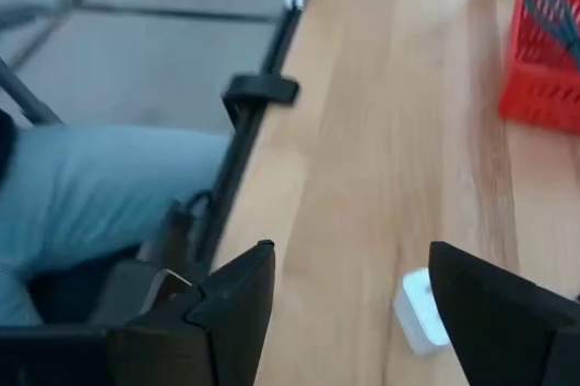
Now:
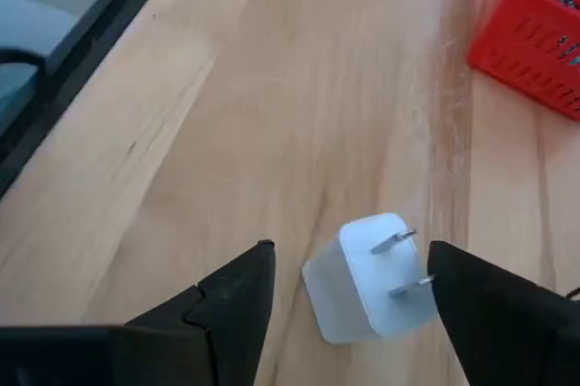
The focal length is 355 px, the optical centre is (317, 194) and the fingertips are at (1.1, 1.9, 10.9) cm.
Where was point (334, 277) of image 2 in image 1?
[407, 309]
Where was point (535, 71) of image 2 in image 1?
[557, 114]
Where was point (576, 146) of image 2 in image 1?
out of view
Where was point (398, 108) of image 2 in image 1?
[444, 170]
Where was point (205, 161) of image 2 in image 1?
[315, 240]
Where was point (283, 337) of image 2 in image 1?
[385, 357]
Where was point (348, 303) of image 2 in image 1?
[419, 326]
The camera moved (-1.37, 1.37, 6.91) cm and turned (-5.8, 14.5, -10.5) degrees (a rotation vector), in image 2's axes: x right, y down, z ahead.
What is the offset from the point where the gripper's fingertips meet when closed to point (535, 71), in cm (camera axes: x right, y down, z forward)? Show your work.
Same point in image 1: (557, 114)
Lens distortion: small
With the camera's turn undone = (557, 114) rotated by (5.8, -14.5, 10.5) degrees = (459, 121)
Parallax in x = 459 - 535 = -76 px
Pixels from centre = 459 - 317 = 142 px
Depth = (focal length · move right - pixels from centre · move ahead) / parallax = (355 · (-1.37) - 142 · 6.91) / (-76) = (-486.35 - 981.22) / (-76) = -1467.57 / (-76) = 19.3 cm
Right of the camera ≈ 12.0 cm
Down from the camera ≈ -6.8 cm
From the fingertips = (right, down, depth) - fingertips = (12.0, -6.8, 19.3) - (1.1, 1.9, 10.9) = (10.9, -8.7, 8.4) cm
Between the fingers? no
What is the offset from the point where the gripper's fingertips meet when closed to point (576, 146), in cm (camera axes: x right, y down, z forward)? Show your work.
Same point in image 1: out of view, so can't triangulate
Depth by eye ≈ 20.5 cm
Right of the camera ≈ 15.2 cm
Down from the camera ≈ -2.8 cm
From the fingertips = (right, down, depth) - fingertips = (15.2, -2.8, 20.5) - (1.1, 1.9, 10.9) = (14.1, -4.7, 9.6) cm
Between the fingers? no
